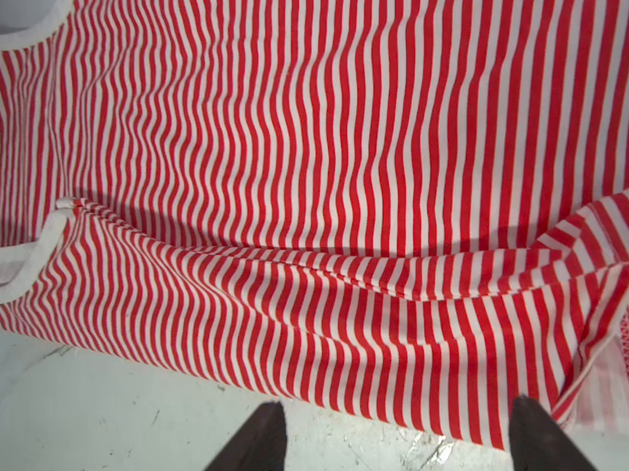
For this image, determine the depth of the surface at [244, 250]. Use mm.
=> Its depth is about 253mm.
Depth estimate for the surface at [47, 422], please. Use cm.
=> Somewhere near 38.0cm.
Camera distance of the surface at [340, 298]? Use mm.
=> It's 217mm away.
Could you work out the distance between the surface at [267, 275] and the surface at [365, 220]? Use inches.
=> It comes to 2.7in.
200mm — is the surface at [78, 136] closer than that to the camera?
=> no
